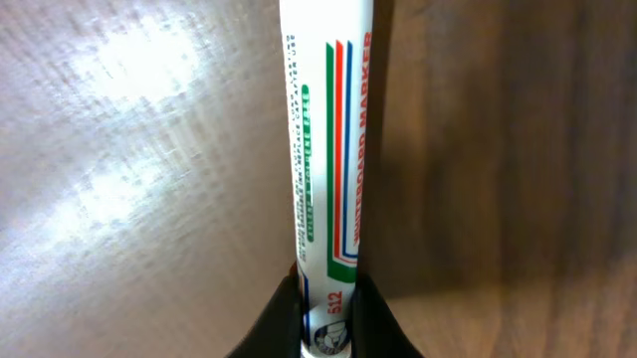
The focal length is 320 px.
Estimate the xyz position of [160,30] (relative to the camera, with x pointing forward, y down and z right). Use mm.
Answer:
(65, -30, -32)

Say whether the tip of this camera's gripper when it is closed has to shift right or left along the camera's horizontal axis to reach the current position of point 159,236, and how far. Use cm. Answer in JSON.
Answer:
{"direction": "left", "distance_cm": 4.4}

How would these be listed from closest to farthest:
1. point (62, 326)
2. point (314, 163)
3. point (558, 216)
point (314, 163) → point (558, 216) → point (62, 326)

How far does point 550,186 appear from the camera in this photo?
8.1cm

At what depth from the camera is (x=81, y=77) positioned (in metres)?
0.069

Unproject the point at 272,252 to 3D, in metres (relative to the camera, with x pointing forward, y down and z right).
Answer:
(0.091, 0.020, -0.014)

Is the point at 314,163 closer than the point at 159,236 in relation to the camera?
Yes

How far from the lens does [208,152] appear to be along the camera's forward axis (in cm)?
7.7

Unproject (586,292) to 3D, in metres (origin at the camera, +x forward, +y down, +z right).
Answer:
(0.098, 0.035, 0.081)

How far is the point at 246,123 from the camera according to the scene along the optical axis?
7.4 centimetres

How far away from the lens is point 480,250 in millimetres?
90

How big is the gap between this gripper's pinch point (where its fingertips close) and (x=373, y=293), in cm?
2.3

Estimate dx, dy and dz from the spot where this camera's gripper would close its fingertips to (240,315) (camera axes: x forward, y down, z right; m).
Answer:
(0.009, 0.010, -0.025)

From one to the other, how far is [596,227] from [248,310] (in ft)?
0.339

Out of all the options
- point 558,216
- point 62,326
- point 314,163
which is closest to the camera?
point 314,163

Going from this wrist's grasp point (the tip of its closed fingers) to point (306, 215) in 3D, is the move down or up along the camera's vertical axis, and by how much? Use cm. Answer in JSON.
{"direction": "up", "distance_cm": 2.6}

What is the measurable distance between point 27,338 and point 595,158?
18.1 cm

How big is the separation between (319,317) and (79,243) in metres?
0.071

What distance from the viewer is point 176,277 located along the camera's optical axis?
0.316 feet

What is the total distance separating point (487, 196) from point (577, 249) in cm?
3.4

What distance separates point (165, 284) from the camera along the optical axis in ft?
0.321

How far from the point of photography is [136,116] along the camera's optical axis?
0.073 metres

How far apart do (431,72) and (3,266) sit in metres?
0.130

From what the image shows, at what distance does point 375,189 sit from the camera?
82 millimetres

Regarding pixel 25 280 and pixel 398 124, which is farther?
pixel 25 280

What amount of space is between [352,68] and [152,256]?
0.252ft

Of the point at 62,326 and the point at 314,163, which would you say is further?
the point at 62,326
